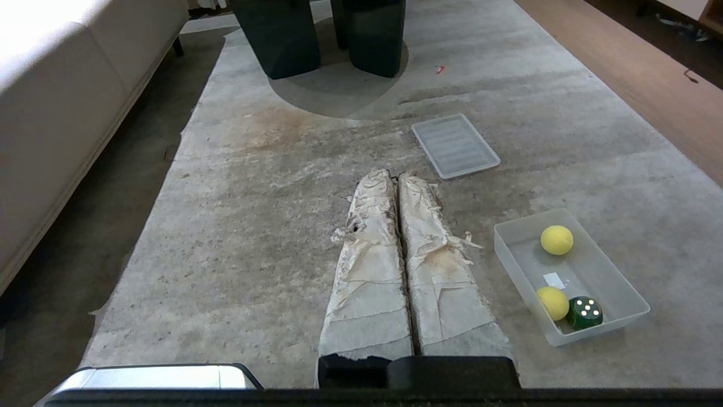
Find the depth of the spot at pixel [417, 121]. About 123.1 cm.
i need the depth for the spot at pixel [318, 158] Somewhere near 115.2 cm.
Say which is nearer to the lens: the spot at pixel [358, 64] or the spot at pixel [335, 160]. The spot at pixel [335, 160] is nearer the lens.
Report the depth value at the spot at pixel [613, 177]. The camera is 96.2 cm from the spot at pixel [613, 177].
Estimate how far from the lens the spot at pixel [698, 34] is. 140.8 cm, roughly.
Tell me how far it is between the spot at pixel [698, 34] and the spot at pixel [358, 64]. Estimated: 134.0 cm.
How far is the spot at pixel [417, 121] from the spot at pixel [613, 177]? Estimated: 59.3 cm.
